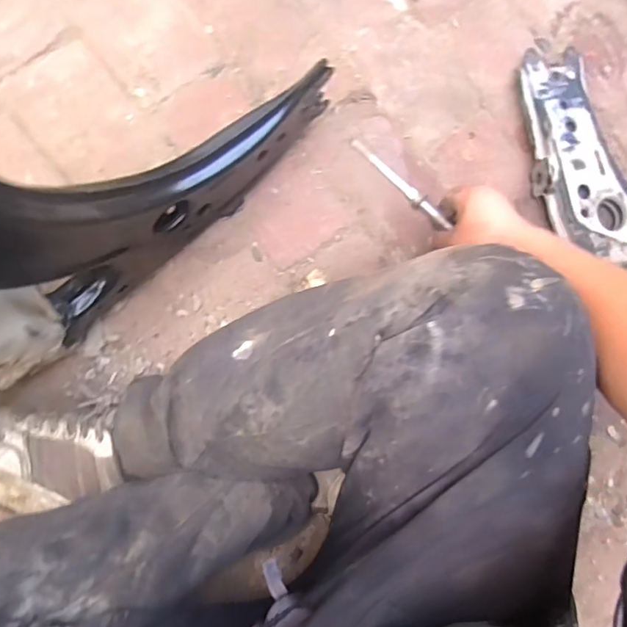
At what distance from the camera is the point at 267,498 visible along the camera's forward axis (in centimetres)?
47.1

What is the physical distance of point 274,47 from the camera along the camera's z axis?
64.4cm

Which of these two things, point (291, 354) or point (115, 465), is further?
point (115, 465)

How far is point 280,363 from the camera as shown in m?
0.404

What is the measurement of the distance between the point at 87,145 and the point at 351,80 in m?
0.313

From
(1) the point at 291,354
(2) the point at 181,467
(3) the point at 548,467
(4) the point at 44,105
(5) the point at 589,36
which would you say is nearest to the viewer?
(3) the point at 548,467

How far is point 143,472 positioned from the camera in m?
0.467

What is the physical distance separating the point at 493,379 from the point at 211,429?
261 millimetres

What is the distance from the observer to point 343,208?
62.3 cm

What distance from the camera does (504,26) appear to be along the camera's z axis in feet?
2.200

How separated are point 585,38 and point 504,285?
54.4 cm

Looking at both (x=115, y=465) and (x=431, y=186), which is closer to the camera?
(x=115, y=465)

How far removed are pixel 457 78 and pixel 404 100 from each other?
77 mm

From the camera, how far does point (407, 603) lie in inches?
12.15

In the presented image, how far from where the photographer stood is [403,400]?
0.322 m

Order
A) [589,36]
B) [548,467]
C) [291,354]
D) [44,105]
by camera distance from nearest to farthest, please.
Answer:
[548,467] → [291,354] → [44,105] → [589,36]

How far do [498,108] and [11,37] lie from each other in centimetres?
55.8

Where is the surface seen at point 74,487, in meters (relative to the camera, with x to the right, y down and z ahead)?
(-0.234, 0.180, 0.483)

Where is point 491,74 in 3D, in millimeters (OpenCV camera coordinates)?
(232, -290, 663)

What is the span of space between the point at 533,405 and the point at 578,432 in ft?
0.181

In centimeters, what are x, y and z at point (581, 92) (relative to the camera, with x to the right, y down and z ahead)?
(34.1, -26.4, 63.8)

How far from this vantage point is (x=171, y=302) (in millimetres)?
591
